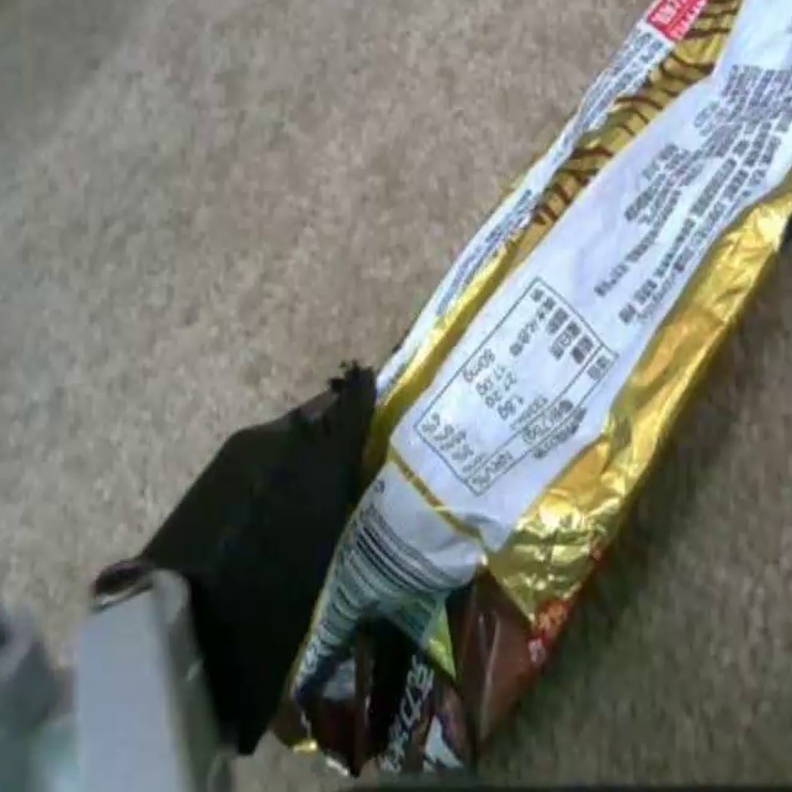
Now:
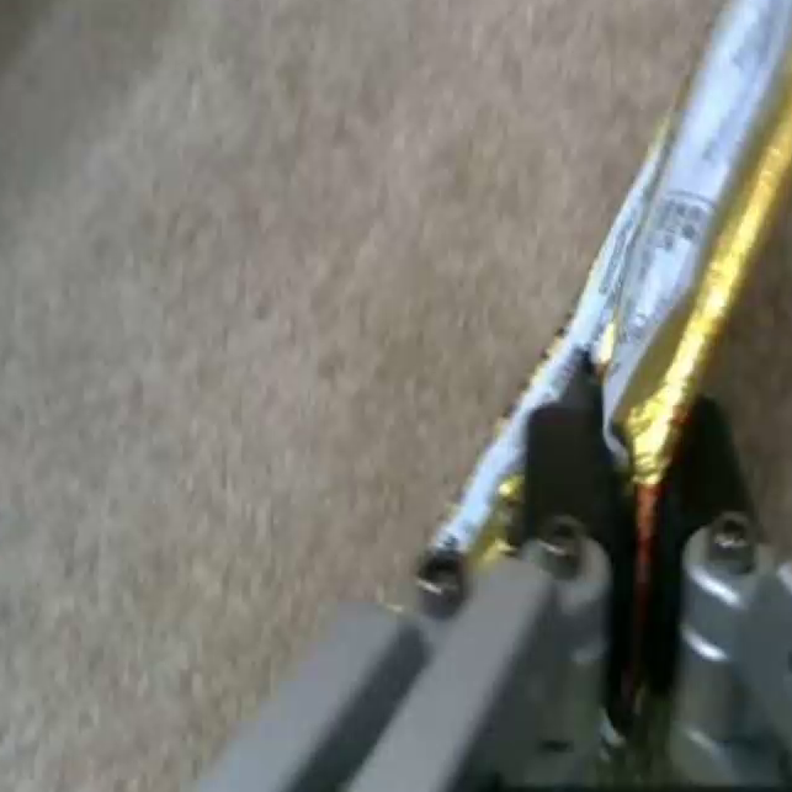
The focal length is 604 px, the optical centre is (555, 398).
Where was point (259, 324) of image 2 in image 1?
[185, 330]
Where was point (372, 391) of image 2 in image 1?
[296, 396]
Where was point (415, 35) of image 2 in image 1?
[354, 43]
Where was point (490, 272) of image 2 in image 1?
[417, 277]
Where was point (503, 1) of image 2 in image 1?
[440, 12]
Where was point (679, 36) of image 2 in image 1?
[608, 46]
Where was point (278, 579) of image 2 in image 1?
hidden
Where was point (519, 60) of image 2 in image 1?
[453, 69]
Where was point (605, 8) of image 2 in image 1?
[538, 18]
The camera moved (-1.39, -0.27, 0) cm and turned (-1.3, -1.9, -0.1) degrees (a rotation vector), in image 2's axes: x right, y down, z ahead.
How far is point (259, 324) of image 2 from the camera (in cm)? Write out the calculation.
Match in image 1: (185, 330)
Lens distortion: small, but non-square pixels can throw off triangulation
Depth by eye ≈ 17.6 cm
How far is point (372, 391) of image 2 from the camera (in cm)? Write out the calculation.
Match in image 1: (296, 396)
Lens distortion: small
Corrected for the turn = (296, 396) rotated by (1.3, 1.9, 0.1) degrees = (319, 382)
Parallax in x = 319 - 372 = -53 px
Pixels from centre = 319 - 555 = -236 px
Depth = (focal length * move right - pixels from centre * move ahead) / parallax = (604 * (-1.39) - (-236) * 0) / (-53) = (-839.56 - 0) / (-53) = -839.56 / (-53) = 15.8 cm
